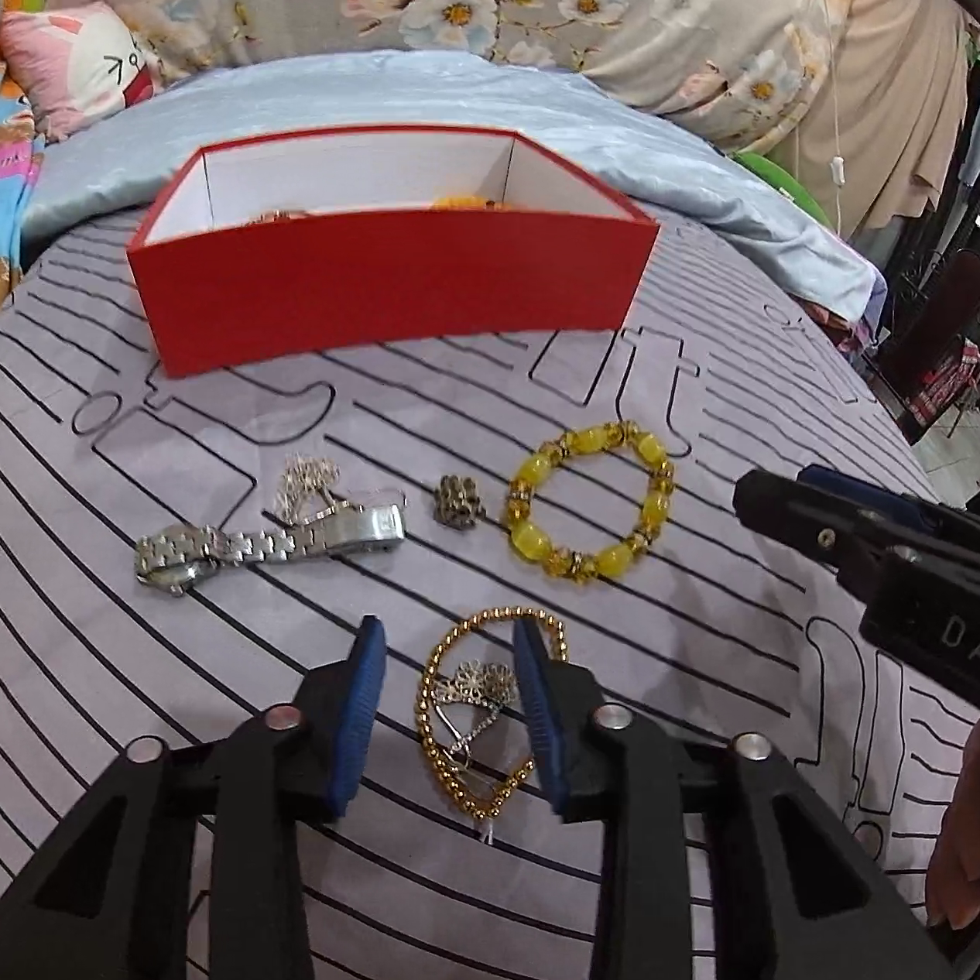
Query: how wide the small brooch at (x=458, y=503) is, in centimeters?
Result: about 1.5 cm
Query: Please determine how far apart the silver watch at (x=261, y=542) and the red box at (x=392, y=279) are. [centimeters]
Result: about 11.3 cm
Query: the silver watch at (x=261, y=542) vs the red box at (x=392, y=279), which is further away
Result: the red box
